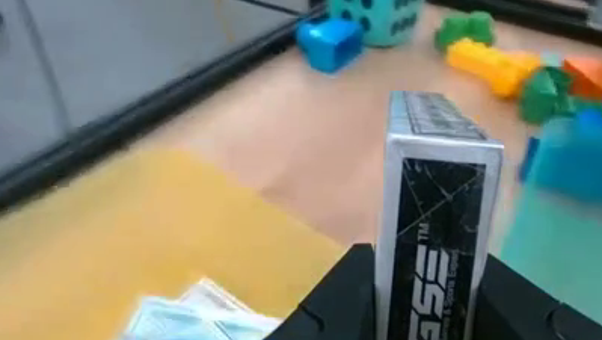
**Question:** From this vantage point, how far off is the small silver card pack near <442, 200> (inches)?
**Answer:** 2.9

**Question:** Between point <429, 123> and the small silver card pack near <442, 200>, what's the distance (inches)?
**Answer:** 0.7

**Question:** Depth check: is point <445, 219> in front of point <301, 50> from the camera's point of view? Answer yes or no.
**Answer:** yes

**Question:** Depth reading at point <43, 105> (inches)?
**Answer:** 81.8

